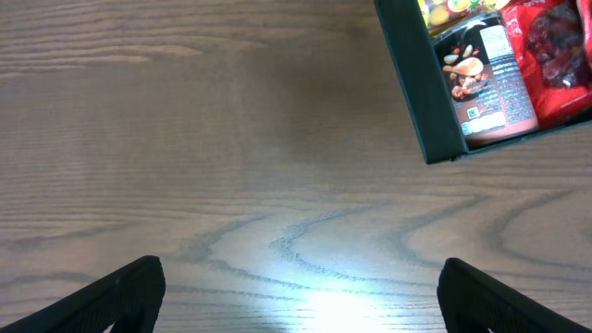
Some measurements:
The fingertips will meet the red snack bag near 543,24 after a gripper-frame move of 211 mm to the right, 69 mm up and 213 mm forward.
